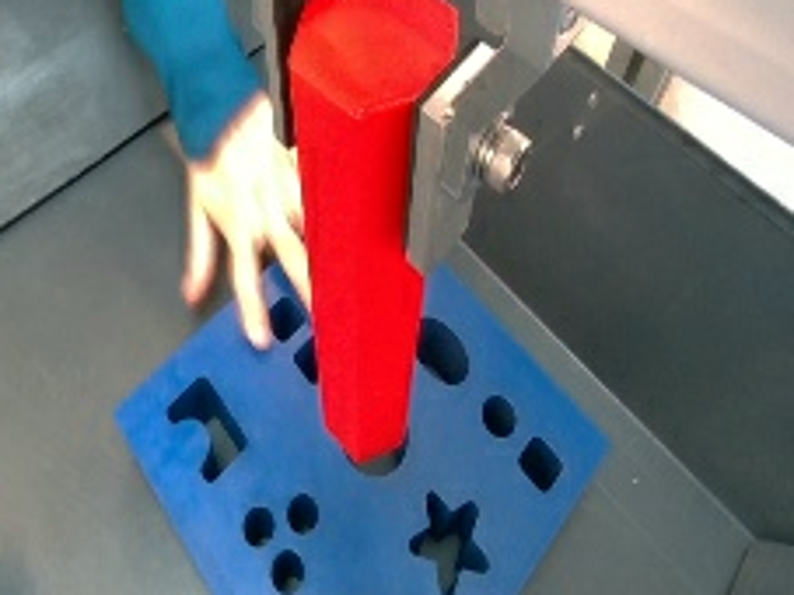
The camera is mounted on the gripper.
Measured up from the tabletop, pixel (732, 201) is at 0.147 meters.
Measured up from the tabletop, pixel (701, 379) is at 0.056 meters.
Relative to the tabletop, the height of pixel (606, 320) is 0.039 meters.
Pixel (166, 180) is 0.000 meters above the tabletop.
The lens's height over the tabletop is 0.375 meters.
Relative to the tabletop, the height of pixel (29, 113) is 0.054 meters.
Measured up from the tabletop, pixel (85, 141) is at 0.017 meters.
